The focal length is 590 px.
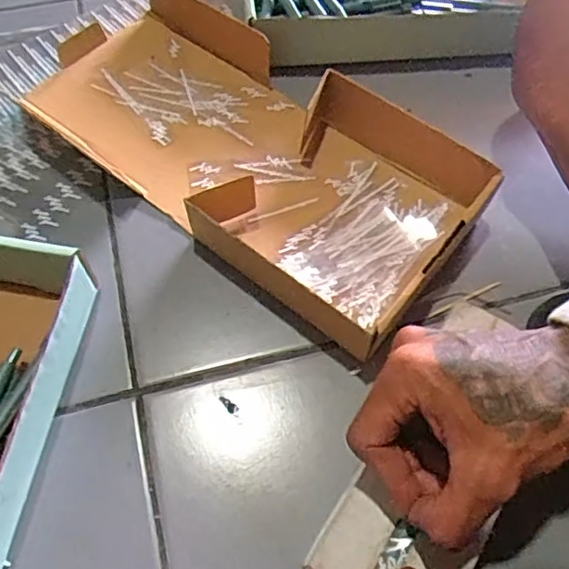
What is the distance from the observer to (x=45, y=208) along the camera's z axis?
44.7 centimetres

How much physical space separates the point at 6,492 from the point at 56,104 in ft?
1.024

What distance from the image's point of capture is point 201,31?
50.4cm

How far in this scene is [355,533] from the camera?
316 mm

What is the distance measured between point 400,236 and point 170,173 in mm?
183

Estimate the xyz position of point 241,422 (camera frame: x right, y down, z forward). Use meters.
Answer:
(-0.028, 0.087, 0.380)

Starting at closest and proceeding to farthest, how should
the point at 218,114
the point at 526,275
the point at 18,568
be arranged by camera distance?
the point at 18,568 < the point at 526,275 < the point at 218,114

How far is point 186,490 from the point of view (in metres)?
0.361

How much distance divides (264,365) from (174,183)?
161mm

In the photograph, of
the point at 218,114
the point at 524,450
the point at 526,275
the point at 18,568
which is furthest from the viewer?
the point at 218,114

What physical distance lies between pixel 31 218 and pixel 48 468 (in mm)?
187

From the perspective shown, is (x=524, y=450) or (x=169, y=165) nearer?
(x=524, y=450)

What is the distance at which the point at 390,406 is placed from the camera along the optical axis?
28.5cm

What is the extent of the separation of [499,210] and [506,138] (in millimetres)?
73

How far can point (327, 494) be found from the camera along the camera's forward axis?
0.364 meters

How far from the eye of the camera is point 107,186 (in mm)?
459

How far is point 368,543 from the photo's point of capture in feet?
1.027

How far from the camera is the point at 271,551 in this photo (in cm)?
34.8

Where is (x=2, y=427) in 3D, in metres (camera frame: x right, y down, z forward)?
(-0.169, 0.086, 0.356)

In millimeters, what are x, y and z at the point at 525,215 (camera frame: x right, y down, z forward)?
(182, -52, 449)

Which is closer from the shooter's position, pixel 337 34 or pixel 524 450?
pixel 524 450

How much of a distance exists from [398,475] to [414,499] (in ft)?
0.045
